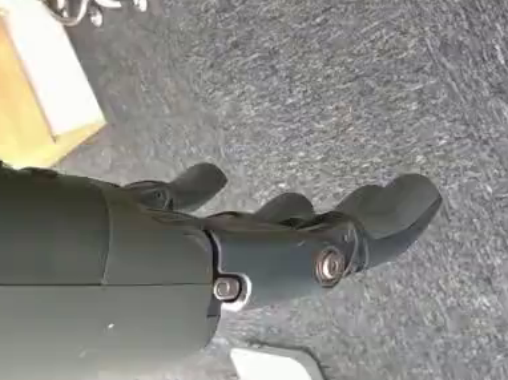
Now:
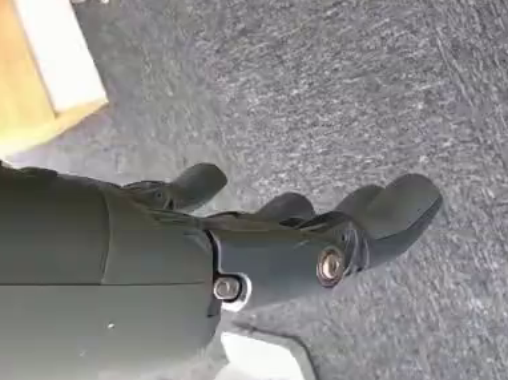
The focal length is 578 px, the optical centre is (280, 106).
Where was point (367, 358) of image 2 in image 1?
[378, 364]
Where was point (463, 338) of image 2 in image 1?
[471, 337]
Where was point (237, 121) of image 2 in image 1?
[234, 134]
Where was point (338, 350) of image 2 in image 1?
[348, 358]
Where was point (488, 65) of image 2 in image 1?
[478, 61]
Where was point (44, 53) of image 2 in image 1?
[40, 79]
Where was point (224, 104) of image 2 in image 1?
[220, 117]
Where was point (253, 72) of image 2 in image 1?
[247, 84]
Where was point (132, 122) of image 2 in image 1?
[131, 143]
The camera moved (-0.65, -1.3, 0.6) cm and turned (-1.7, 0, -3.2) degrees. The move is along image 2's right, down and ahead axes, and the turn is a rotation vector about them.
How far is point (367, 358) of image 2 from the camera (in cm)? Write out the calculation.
In image 1: (378, 364)
Lens distortion: small
Corrected for the turn = (378, 364) rotated by (1.7, 0, 3.2) degrees = (363, 349)
Disparity in y = 349 - 358 = -9 px, too small to triangulate
Depth ~ 106.6 cm
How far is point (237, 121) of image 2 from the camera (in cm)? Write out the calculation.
In image 1: (234, 134)
Lens distortion: small
Corrected for the turn = (234, 134) rotated by (1.7, 0, 3.2) degrees = (233, 114)
Disparity in y = 114 - 121 = -7 px, too small to triangulate
Depth ~ 112.7 cm
